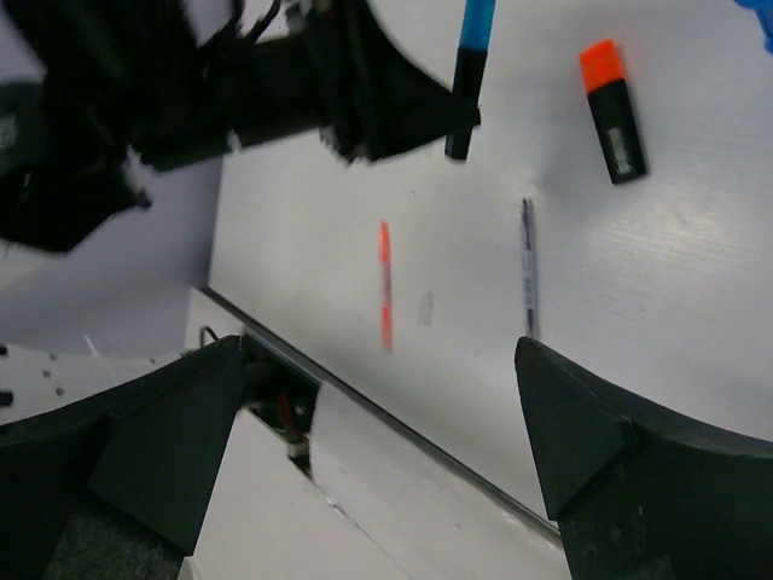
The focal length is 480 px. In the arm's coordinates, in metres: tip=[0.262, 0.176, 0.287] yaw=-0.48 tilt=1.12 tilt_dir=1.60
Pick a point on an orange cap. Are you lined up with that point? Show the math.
Orange cap: at (599, 61)
Spot straight below the gripper: (656, 323)
Error right in the image ≈ -0.028 m
Error up in the image ≈ 0.192 m
Image right, in the arm's axes = (cos(yaw), sin(yaw)) = (cos(-0.48), sin(-0.48)) = (0.887, -0.462)
Image up, in the arm's axes = (-sin(yaw), cos(yaw)) = (0.462, 0.887)
Move = error right × image right + error up × image up = -0.028 × (0.887, -0.462) + 0.192 × (0.462, 0.887) = (0.064, 0.183) m
Goal = tip + move = (0.262, 0.176) + (0.064, 0.183) = (0.326, 0.359) m
Distance to move = √(0.064² + 0.183²) = 0.194 m
Lined up (within 0.02 m)? 0.194 ≥ 0.02, so no
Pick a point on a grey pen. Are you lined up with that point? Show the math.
Grey pen: at (527, 208)
Spot straight below the gripper: (656, 323)
Error right in the image ≈ -0.099 m
Error up in the image ≈ 0.094 m
Image right, in the arm's axes = (cos(yaw), sin(yaw)) = (cos(-0.48), sin(-0.48)) = (0.887, -0.462)
Image up, in the arm's axes = (-sin(yaw), cos(yaw)) = (0.462, 0.887)
Move = error right × image right + error up × image up = -0.099 × (0.887, -0.462) + 0.094 × (0.462, 0.887) = (-0.044, 0.129) m
Goal = tip + move = (0.262, 0.176) + (-0.044, 0.129) = (0.218, 0.305) m
Distance to move = √((-0.044)² + 0.129²) = 0.136 m
Lined up (within 0.02 m)? 0.136 ≥ 0.02, so no
